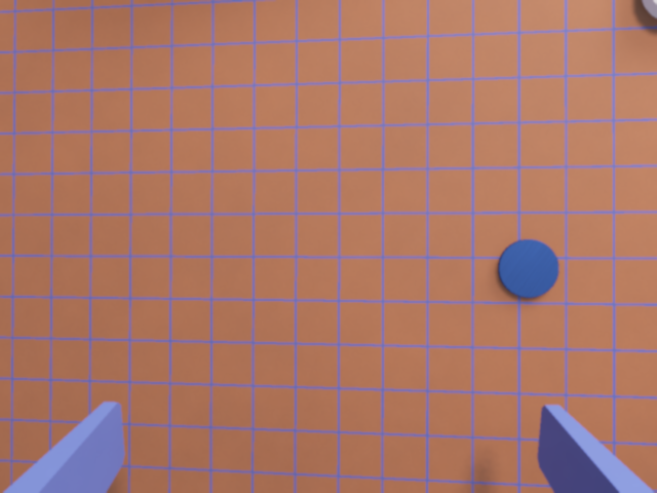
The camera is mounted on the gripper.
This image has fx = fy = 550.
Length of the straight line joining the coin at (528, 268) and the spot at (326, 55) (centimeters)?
9.4cm

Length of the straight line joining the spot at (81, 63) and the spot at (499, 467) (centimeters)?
19.3cm

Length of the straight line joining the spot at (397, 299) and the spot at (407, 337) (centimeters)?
1.3cm

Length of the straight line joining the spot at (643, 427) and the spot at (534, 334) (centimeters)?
4.3cm

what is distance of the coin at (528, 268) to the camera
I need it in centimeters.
17.0cm

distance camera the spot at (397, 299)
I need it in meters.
0.176m

